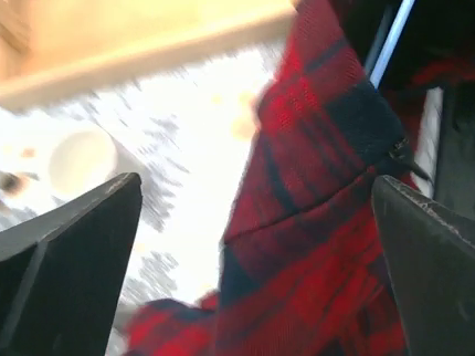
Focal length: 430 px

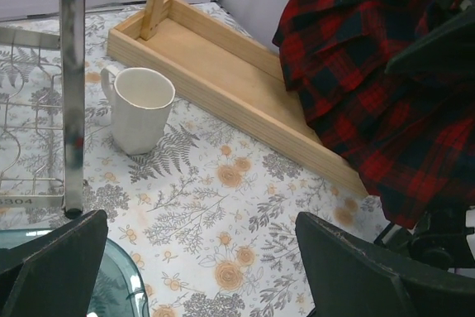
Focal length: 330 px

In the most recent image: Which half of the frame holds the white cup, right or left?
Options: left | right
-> left
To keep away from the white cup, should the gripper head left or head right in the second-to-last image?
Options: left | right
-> right
